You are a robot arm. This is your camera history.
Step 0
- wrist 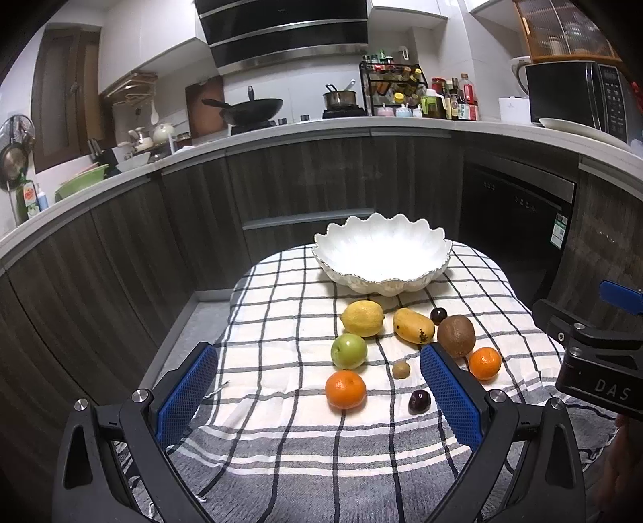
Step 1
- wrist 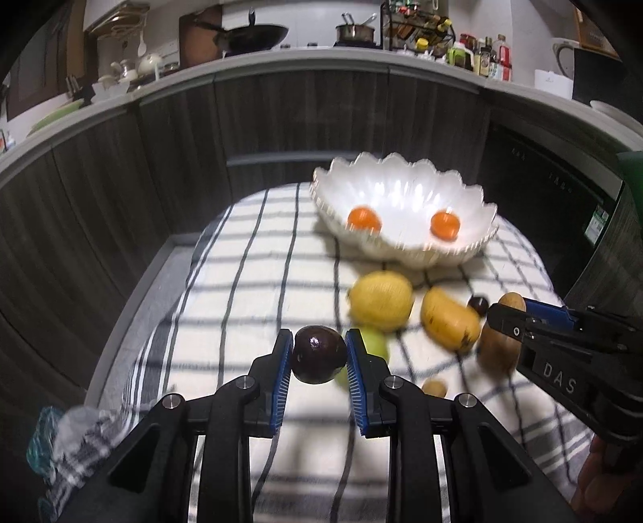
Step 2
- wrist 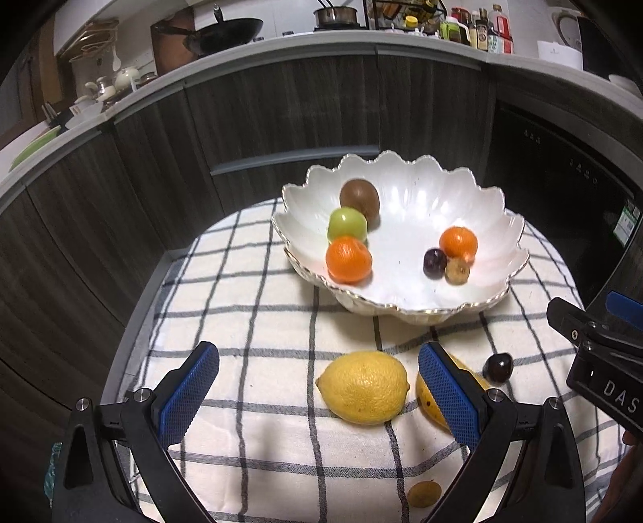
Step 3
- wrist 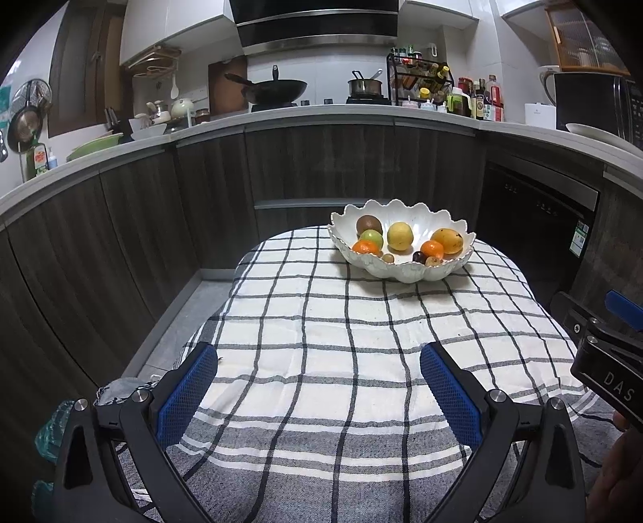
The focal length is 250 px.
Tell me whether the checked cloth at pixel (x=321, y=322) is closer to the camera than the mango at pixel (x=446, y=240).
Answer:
Yes
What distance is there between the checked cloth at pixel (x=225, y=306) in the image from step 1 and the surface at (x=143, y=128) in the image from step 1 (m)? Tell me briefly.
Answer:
roughly 0.957 meters
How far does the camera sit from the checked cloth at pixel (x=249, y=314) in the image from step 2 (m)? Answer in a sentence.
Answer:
I'd estimate 0.249 meters.
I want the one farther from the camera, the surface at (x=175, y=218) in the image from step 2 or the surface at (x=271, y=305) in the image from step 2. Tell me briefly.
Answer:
the surface at (x=175, y=218) in the image from step 2
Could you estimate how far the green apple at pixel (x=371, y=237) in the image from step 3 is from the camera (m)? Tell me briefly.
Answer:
Roughly 0.446 meters.
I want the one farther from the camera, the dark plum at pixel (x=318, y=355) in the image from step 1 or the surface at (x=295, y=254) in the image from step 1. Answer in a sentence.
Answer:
The surface at (x=295, y=254) in the image from step 1, it's more distant.
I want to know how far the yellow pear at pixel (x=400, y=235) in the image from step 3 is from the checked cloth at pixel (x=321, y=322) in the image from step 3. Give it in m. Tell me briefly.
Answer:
Around 0.233 meters, point to point.
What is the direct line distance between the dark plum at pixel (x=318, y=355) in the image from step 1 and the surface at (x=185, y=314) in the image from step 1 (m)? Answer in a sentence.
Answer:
My estimate is 0.213 meters.
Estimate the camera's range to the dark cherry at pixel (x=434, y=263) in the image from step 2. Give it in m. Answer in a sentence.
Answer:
The camera is 0.236 meters from the dark cherry at pixel (x=434, y=263) in the image from step 2.
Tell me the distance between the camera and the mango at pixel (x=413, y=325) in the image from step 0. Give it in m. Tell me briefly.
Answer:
Maybe 0.324 meters.
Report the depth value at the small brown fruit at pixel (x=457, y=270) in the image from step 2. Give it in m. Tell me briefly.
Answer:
Estimated at 0.223 meters.
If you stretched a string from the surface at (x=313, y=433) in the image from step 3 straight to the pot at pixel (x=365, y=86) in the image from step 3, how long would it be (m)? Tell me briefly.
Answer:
About 1.247 meters, straight-line.
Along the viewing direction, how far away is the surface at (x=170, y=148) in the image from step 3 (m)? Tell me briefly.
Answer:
About 0.871 meters.
